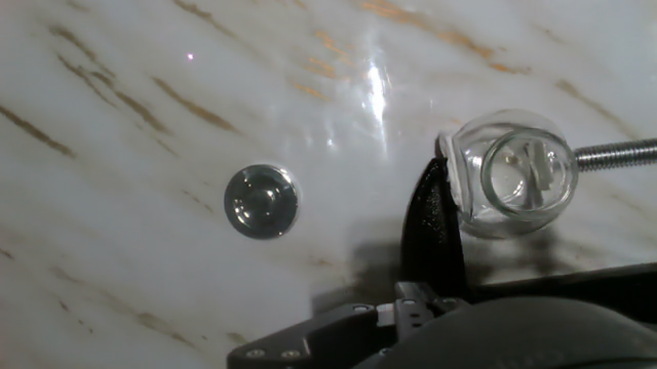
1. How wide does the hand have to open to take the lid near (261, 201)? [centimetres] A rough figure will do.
5 centimetres
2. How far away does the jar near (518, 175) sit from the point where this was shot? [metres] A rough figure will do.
0.33 metres
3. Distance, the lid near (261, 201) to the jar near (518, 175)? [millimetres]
185 millimetres
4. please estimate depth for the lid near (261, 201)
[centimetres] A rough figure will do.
34 centimetres
